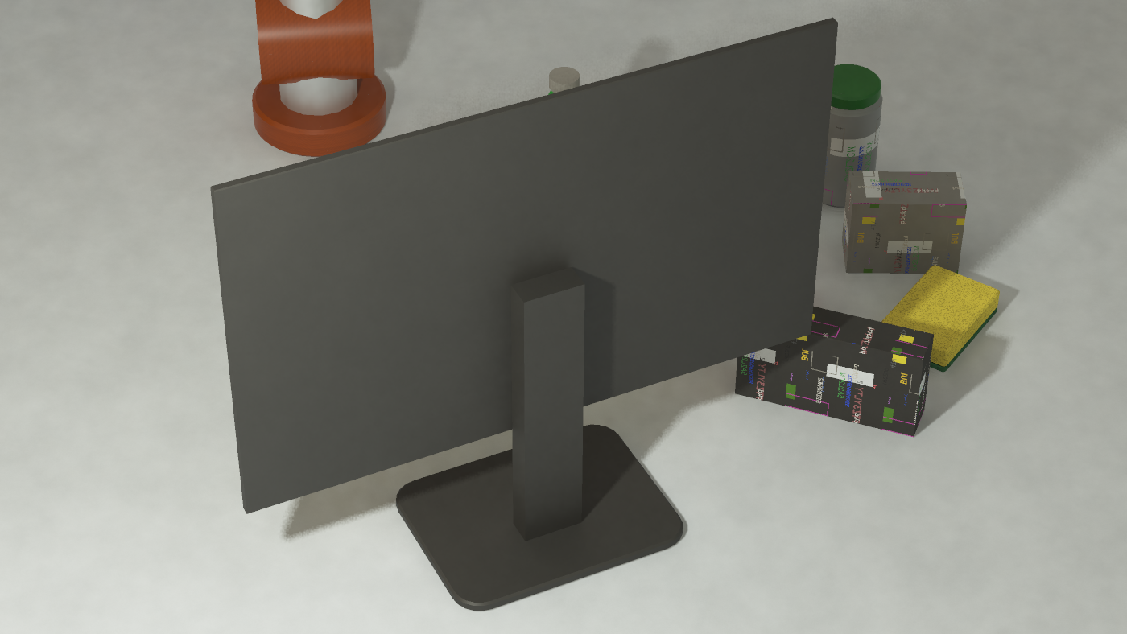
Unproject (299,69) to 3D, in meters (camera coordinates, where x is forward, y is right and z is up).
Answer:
(2.633, -0.272, 0.256)

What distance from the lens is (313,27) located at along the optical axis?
261.2cm

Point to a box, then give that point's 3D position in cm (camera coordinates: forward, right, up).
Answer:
(903, 221), at (249.7, 33.3, 9.3)

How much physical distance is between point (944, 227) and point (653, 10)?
1.823ft

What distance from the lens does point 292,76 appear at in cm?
264.2

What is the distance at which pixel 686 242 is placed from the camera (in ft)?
7.022

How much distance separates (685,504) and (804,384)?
17.4cm

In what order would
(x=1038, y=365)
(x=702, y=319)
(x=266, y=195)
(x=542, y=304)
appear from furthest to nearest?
(x=1038, y=365)
(x=702, y=319)
(x=542, y=304)
(x=266, y=195)

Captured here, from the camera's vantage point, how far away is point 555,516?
222.9 centimetres

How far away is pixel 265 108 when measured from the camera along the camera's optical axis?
2.694 metres

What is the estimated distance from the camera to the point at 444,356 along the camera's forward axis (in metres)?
2.093

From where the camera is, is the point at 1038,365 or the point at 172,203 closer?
the point at 1038,365

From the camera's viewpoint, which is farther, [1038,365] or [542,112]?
[1038,365]

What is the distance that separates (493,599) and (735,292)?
33.6cm

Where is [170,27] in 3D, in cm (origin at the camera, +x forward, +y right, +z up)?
(287.6, -44.3, 32.6)

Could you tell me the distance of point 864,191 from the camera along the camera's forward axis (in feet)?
8.197

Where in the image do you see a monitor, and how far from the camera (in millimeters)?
[524,300], 2061 millimeters

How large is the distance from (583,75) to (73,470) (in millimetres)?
791

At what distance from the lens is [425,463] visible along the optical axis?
2322mm
